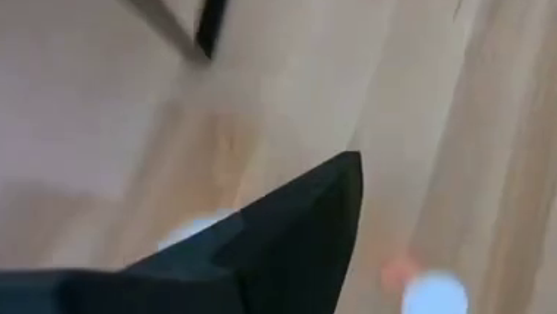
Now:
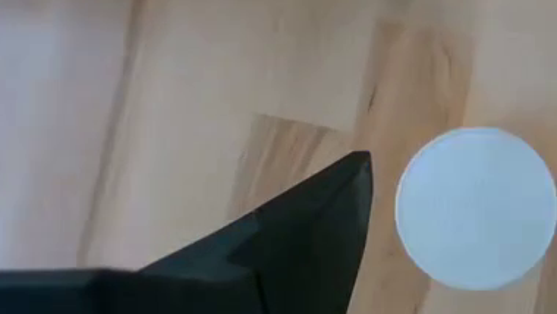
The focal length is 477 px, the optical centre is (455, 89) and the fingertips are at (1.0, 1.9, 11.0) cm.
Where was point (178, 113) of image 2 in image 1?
out of view
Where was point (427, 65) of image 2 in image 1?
[209, 146]
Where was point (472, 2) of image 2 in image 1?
[259, 93]
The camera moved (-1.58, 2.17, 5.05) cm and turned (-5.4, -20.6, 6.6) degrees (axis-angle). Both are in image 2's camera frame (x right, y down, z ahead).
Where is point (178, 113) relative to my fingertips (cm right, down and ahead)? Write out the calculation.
In image 1: out of view, so can't triangulate
Depth by eye ≈ 19.3 cm
Right of the camera ≈ -11.4 cm
Down from the camera ≈ 1.0 cm
From the fingertips = (right, down, depth) - fingertips = (-11.4, 1.0, 19.3) - (1.0, 1.9, 11.0) = (-12.4, -0.9, 8.3) cm
If I closed now, would that point be between the fingertips? no
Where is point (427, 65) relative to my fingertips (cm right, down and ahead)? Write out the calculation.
In image 1: (209, 146)
Lens distortion: small
With the camera's turn undone = (209, 146) rotated by (5.4, 20.6, -6.6) degrees = (405, 112)
Parallax in y = 112 - 65 = 47 px
Pixels from centre = 112 - 89 = 23 px
Depth = (focal length * move down - pixels from centre * move ahead) / parallax = (477 * 2.17 - 23 * 5.05) / 47 = (1035.09 - 116.15) / 47 = 918.94 / 47 = 19.6 cm
Right of the camera = (x - centre x) * depth / focal length = (427 - 455) * 19.6 / 477 = -1.2 cm
Down from the camera = (y - centre y) * depth / focal length = (65 - 89) * 19.6 / 477 = -1.0 cm
From the fingertips = (right, down, depth) - fingertips = (-1.2, -1.0, 19.6) - (1.0, 1.9, 11.0) = (-2.2, -2.9, 8.6) cm
If I closed now, would that point be between the fingertips? no
